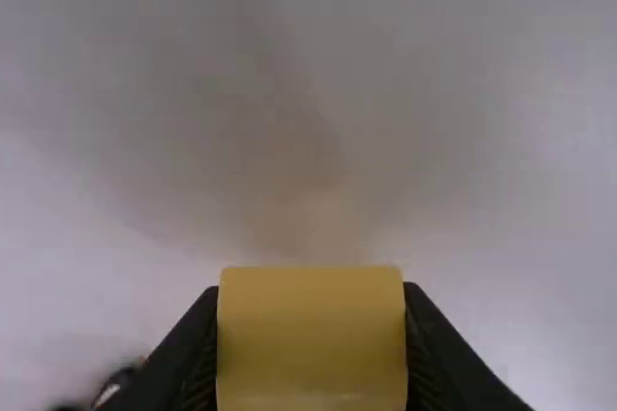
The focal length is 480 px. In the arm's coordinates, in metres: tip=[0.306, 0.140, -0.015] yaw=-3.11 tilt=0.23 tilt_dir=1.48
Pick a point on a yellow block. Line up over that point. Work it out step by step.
Yellow block: pixel (285, 361)
Spot straight below the gripper: (321, 221)
Error right in the image ≈ -0.003 m
Error up in the image ≈ 0.023 m (measured in the arm's xy plane; from this camera angle, the point appears below the landing spot)
Image right, in the arm's axes = (cos(yaw), sin(yaw)) = (cos(-3.11), sin(-3.11)) = (-1.000, -0.032)
Image up, in the arm's axes = (-sin(yaw), cos(yaw)) = (0.032, -1.000)
Move = error right × image right + error up × image up = -0.003 × (-1.000, -0.032) + 0.023 × (0.032, -1.000) = (0.004, -0.023) m
New position = tip + move = (0.306, 0.140) + (0.004, -0.023) = (0.310, 0.117) m
Length of the move = √(0.004² + (-0.023)²) = 0.023 m
Lined up before the move (within 0.02 m)? 0.023 ≥ 0.02, so no
